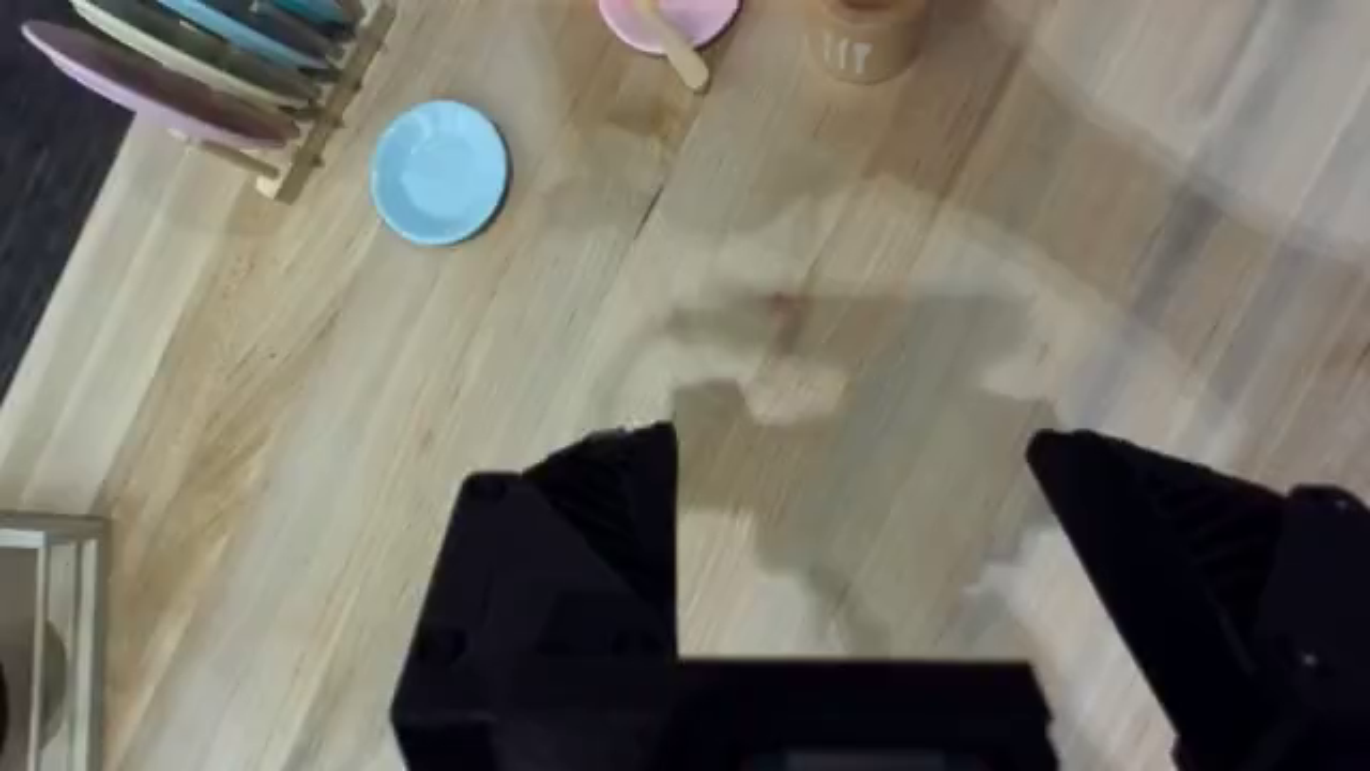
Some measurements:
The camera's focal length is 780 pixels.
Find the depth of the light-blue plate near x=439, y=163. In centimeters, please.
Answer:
43.1 cm
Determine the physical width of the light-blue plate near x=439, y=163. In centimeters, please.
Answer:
7.9 cm
